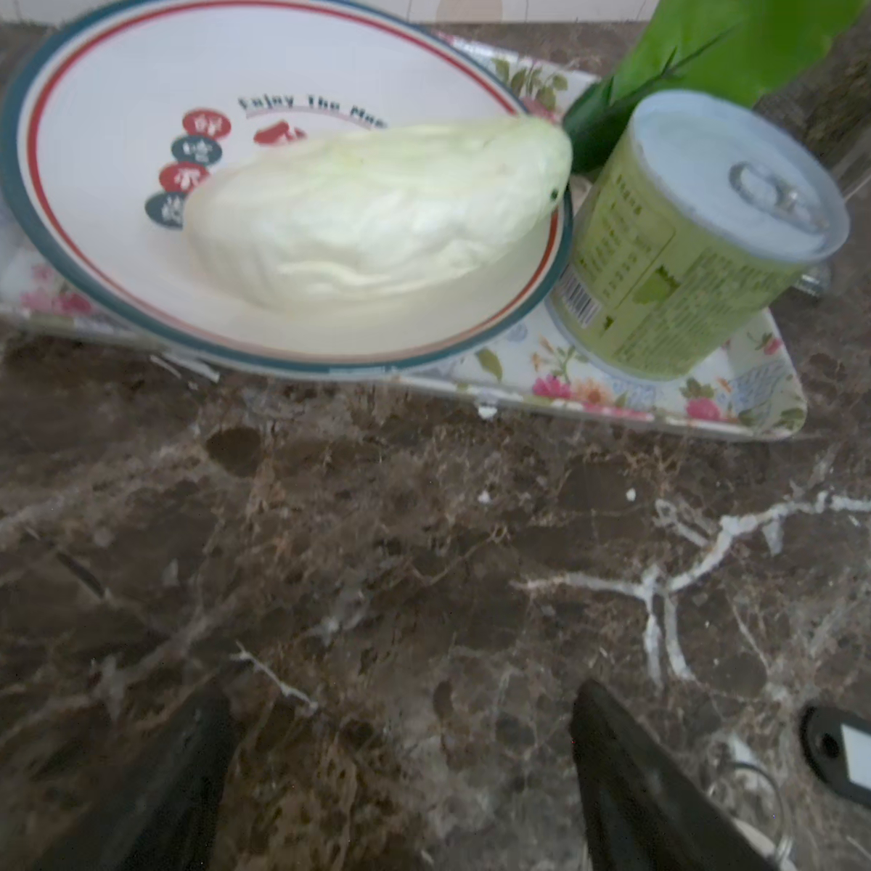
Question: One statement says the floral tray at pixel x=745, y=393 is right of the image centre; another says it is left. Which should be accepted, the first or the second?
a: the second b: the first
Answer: b

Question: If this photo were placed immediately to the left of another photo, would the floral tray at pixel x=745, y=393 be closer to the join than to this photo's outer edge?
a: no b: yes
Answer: b

